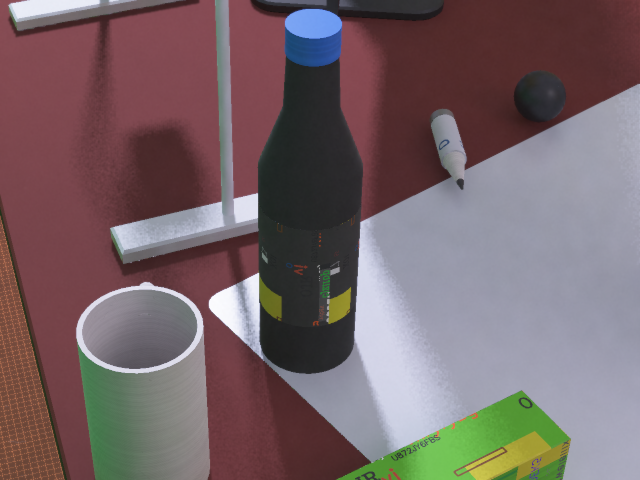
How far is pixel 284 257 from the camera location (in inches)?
30.45

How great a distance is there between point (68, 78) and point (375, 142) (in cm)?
25.6

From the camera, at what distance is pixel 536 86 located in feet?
3.33

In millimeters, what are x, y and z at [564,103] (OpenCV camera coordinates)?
(187, -104, 1029)

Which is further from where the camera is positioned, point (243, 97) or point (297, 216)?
point (243, 97)

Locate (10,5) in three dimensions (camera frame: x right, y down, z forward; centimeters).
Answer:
(-26.2, -19.9, 114.0)

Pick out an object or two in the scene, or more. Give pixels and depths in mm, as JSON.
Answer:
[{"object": "bottle", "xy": [309, 207], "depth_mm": 745}, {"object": "marker", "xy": [449, 144], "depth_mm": 986}]

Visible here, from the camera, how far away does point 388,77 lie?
108.8cm

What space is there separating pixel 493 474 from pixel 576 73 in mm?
474

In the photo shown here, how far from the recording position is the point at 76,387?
2.683 feet

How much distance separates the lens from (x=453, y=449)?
0.73 meters

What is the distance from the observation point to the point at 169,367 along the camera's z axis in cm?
67.8

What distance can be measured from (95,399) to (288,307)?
0.476 feet

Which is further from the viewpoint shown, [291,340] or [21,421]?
[21,421]

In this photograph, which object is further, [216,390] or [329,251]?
[216,390]

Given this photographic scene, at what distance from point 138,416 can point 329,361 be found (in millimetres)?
168

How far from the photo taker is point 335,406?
0.81 m

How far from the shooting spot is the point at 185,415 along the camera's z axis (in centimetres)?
70.8
